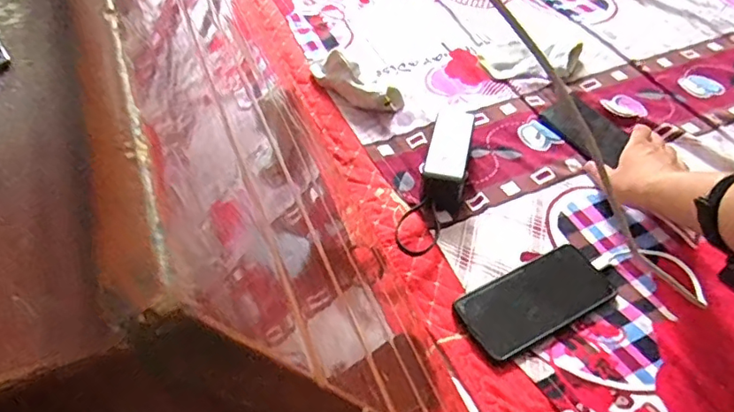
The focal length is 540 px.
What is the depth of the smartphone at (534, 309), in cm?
55.9
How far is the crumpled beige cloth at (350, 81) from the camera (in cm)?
76.6
